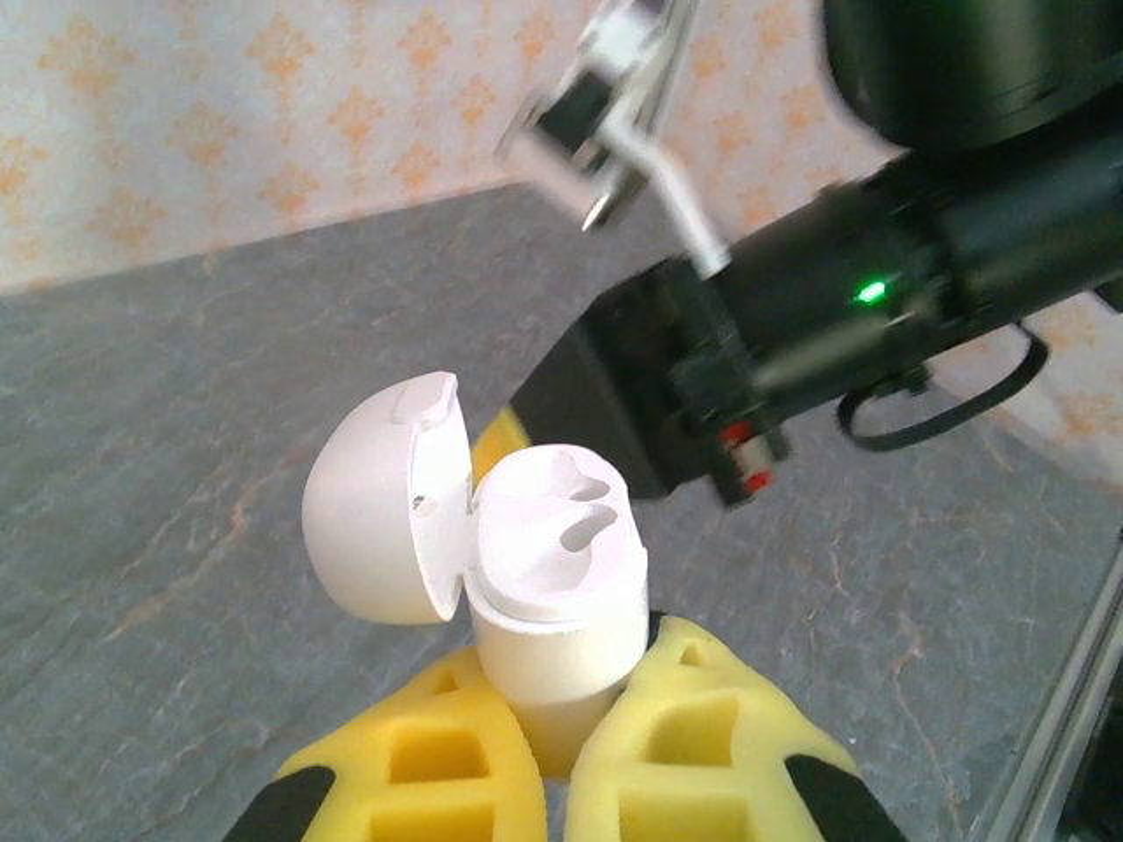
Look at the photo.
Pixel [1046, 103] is 0.358 m above the tabletop.
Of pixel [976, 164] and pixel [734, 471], pixel [734, 471] is lower.
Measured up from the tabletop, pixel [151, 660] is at 0.000 m.
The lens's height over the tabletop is 0.389 m.
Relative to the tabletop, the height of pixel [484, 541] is 0.325 m.
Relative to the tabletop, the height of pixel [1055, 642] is 0.000 m.
